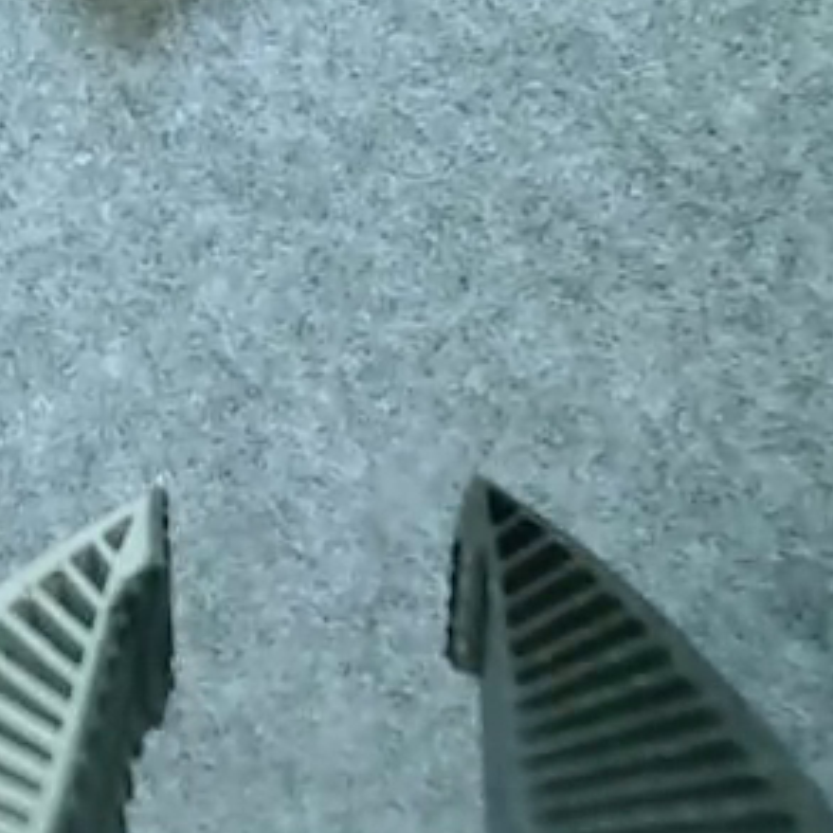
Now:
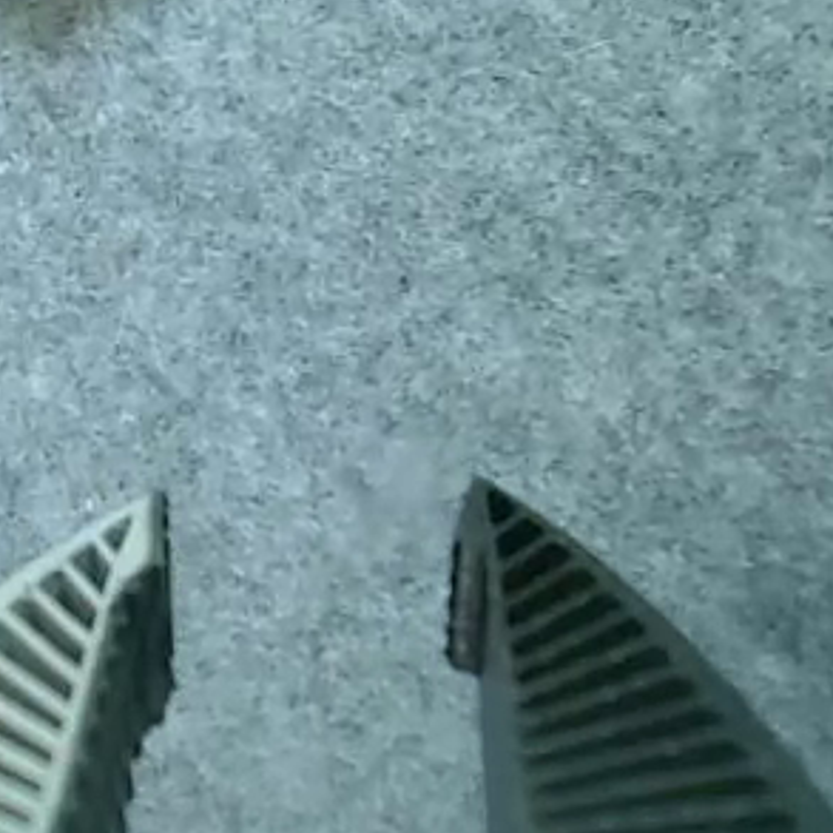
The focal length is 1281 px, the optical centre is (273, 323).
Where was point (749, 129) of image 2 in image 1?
[794, 149]
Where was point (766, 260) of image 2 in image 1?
[805, 273]
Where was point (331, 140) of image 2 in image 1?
[398, 145]
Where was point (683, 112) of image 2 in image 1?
[733, 130]
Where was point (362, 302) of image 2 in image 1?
[423, 299]
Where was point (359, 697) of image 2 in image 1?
[409, 670]
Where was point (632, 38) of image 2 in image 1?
[687, 58]
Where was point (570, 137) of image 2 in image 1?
[624, 150]
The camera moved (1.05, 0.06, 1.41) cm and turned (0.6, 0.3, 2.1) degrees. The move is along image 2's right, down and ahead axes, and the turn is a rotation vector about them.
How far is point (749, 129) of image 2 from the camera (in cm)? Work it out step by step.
In image 1: (794, 149)
Lens distortion: small
With the camera's turn undone = (794, 149) rotated by (-0.6, -0.3, -2.1) degrees = (779, 144)
Shift in x = 779 − 749 = 30 px
Pixels from centre = 779 − 273 = 506 px
Depth = (focal length × move right − pixels from centre × move ahead) / shift = (1281 × 1.05 − 506 × 1.41) / 30 = (1345.05 − 713.46) / 30 = 631.59 / 30 = 21.1 cm
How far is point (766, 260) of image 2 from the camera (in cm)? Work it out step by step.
In image 1: (805, 273)
Lens distortion: small
With the camera's turn undone = (805, 273) rotated by (-0.6, -0.3, -2.1) degrees = (795, 267)
Shift in x = 795 − 766 = 29 px
Pixels from centre = 795 − 273 = 522 px
Depth = (focal length × move right − pixels from centre × move ahead) / shift = (1281 × 1.05 − 522 × 1.41) / 29 = (1345.05 − 736.02) / 29 = 609.03 / 29 = 21.0 cm
